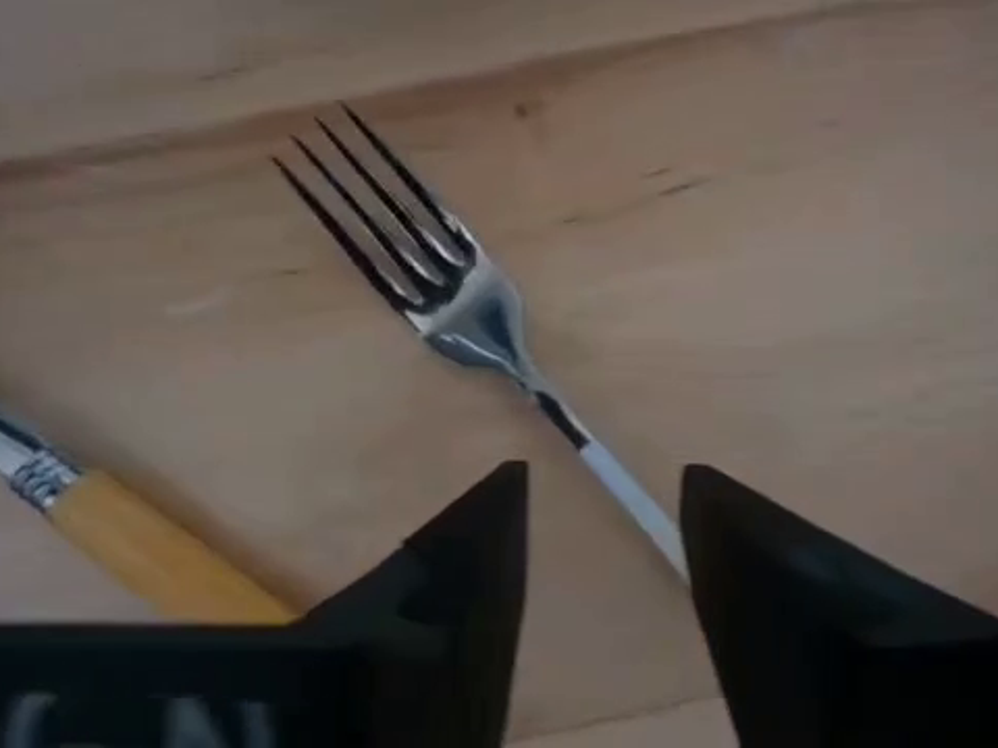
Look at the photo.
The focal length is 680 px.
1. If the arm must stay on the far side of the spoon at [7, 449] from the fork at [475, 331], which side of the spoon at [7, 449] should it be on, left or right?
left
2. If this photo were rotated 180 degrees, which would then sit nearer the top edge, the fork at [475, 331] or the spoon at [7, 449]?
the spoon
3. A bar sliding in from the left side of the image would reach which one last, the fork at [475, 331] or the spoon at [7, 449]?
the fork
